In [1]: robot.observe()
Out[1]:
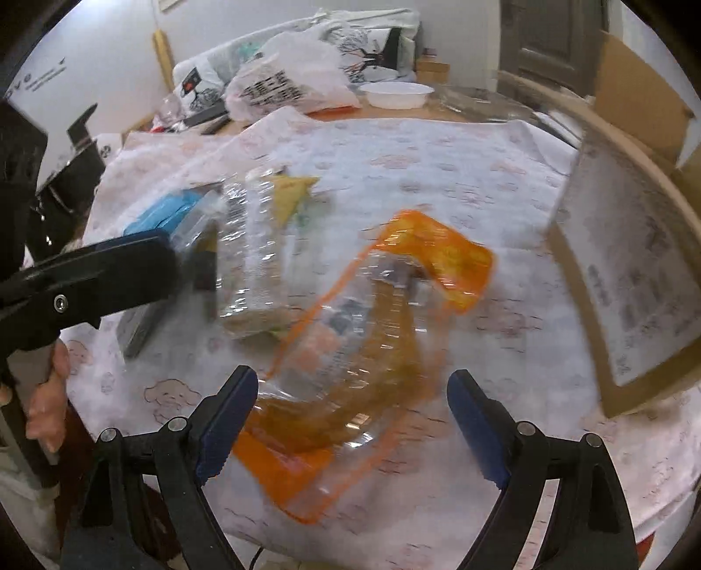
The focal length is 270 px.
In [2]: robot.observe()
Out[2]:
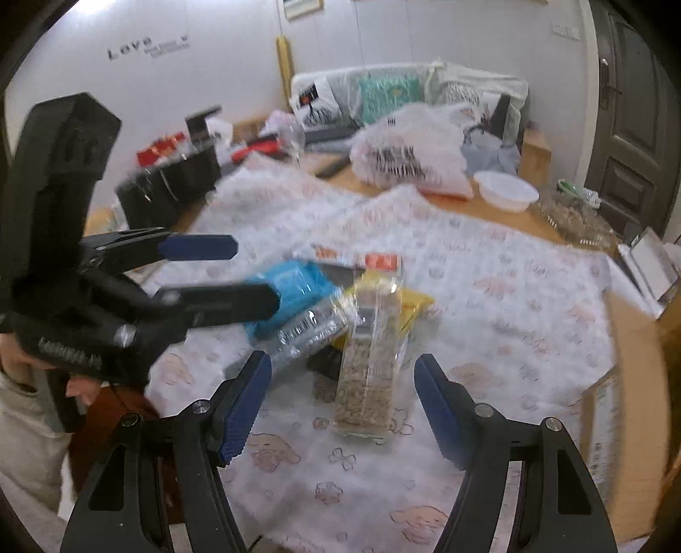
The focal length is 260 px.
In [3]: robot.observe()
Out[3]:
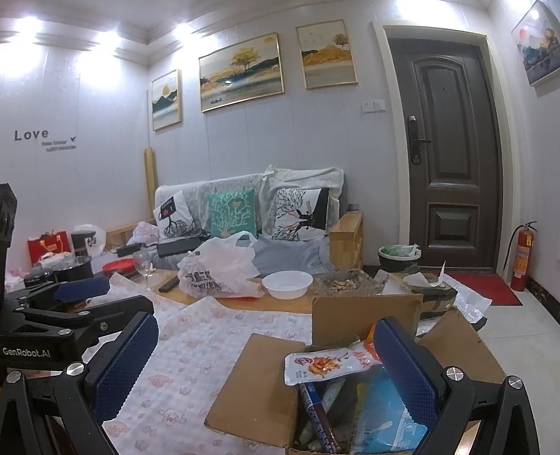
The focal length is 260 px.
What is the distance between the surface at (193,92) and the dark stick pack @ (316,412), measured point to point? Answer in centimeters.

Looks like 251.7 cm.

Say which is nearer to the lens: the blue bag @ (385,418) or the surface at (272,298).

The blue bag @ (385,418) is closer to the camera.

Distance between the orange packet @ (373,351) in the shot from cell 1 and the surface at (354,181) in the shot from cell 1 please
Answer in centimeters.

roughly 17.5 cm

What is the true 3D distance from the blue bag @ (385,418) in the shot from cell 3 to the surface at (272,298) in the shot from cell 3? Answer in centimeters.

It's about 52.8 cm.

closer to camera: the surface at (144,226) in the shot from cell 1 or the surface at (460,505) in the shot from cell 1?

Looks like the surface at (460,505) in the shot from cell 1.

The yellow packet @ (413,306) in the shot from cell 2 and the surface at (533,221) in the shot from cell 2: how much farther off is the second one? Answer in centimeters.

Something like 14.1 cm.

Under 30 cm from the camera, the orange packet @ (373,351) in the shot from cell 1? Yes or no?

yes

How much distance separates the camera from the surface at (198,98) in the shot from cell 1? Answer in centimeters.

122.9 cm from the camera.

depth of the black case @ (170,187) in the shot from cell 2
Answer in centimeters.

I'd say 46.5 cm.

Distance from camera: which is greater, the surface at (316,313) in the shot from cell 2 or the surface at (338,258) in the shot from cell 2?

The surface at (338,258) in the shot from cell 2 sits farther back.

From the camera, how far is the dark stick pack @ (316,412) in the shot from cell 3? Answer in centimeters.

Roughly 18.8 cm from the viewpoint.

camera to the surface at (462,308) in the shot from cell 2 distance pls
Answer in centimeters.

Its depth is about 25.9 cm.

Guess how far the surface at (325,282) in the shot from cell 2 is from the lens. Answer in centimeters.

Roughly 26.2 cm from the viewpoint.

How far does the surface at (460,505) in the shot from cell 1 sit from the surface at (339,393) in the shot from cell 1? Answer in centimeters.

roughly 8.0 cm

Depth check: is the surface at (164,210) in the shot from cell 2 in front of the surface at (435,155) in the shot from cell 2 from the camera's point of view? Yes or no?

no

